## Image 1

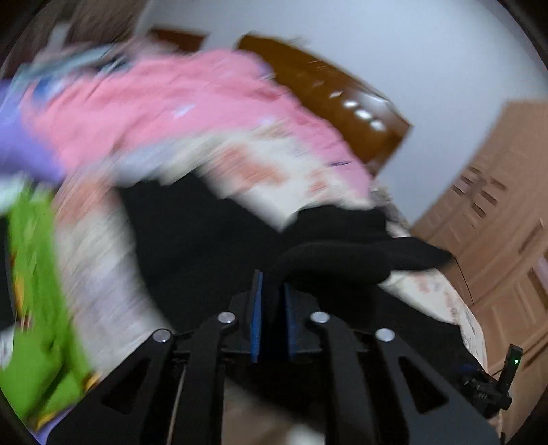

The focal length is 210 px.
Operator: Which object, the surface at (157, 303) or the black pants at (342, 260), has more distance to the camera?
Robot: the surface at (157, 303)
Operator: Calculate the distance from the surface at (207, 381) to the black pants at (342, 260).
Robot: 8.2 centimetres
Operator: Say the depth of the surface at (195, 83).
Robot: 68.6 centimetres
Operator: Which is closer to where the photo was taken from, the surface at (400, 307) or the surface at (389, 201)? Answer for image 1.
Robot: the surface at (400, 307)
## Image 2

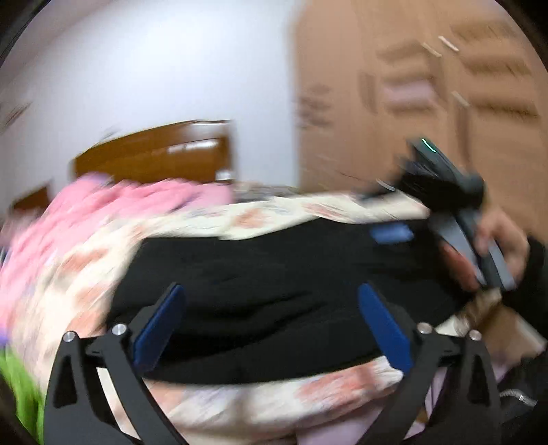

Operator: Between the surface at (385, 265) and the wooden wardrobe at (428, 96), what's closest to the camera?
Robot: the surface at (385, 265)
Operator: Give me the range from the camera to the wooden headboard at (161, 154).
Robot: 155.3 centimetres
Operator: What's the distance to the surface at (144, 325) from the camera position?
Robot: 6.8 centimetres
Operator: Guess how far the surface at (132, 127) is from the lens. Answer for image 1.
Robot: 30.0 centimetres
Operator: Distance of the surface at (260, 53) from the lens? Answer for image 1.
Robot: 145.2 centimetres
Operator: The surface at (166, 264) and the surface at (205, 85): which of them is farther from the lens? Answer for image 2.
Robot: the surface at (205, 85)
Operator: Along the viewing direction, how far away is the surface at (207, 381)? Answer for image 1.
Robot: 4.5 centimetres
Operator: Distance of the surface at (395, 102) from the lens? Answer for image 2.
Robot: 61.0 centimetres
